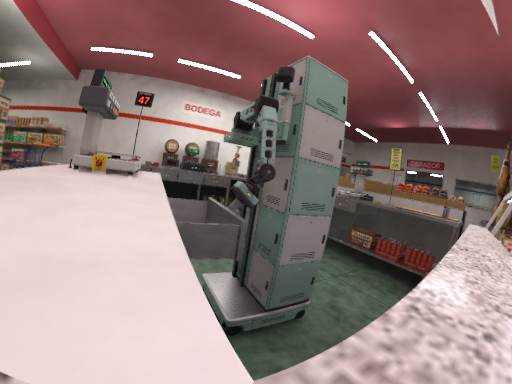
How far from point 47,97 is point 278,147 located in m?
6.741

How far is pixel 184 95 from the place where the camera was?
516.2 cm

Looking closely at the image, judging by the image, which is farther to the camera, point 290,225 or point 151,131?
point 151,131

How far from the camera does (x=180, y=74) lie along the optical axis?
449.0 cm

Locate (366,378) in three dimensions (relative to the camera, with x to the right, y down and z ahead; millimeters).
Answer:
(60, 101, 66)

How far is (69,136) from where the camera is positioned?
3780mm

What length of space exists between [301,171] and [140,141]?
17.049 ft

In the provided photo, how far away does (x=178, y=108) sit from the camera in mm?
5157

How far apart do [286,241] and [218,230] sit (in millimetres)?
583

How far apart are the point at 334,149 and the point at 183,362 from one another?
1243 mm

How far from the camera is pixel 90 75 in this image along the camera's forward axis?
372.3 centimetres

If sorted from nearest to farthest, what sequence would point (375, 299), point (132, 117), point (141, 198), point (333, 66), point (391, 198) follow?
point (141, 198) < point (375, 299) < point (391, 198) < point (333, 66) < point (132, 117)

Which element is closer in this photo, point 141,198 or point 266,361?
point 141,198

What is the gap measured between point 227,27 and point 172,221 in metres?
3.516

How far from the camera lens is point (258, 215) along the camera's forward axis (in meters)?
1.307

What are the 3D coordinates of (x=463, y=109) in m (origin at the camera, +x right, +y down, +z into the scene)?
(4.624, -1.839, 2.614)

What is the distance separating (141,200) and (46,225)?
26.3cm

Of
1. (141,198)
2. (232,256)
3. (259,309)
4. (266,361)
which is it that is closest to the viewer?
(141,198)

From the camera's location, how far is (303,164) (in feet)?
3.466

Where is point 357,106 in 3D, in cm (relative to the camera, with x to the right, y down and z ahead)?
(275.4, -232.0, 477.6)

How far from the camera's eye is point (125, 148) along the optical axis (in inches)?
183.24

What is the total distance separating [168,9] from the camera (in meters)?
2.017

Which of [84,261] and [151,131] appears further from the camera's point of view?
[151,131]
